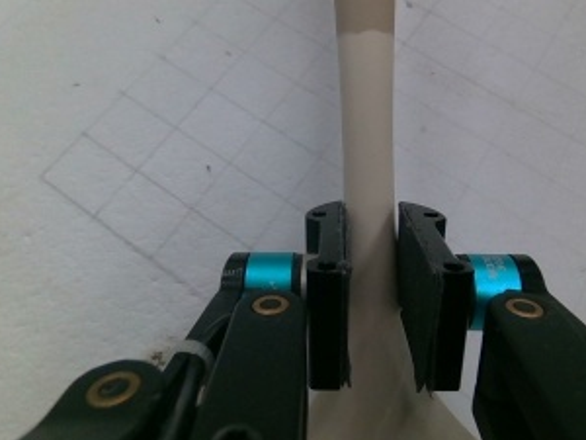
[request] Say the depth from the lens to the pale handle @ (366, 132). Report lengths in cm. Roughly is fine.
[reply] 9 cm
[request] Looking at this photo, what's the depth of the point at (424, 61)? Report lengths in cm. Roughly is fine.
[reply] 15 cm
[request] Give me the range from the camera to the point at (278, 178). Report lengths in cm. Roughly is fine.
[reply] 14 cm
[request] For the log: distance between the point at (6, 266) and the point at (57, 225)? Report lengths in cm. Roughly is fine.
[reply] 2 cm
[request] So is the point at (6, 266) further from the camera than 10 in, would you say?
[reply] No
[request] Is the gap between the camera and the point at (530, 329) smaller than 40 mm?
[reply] No
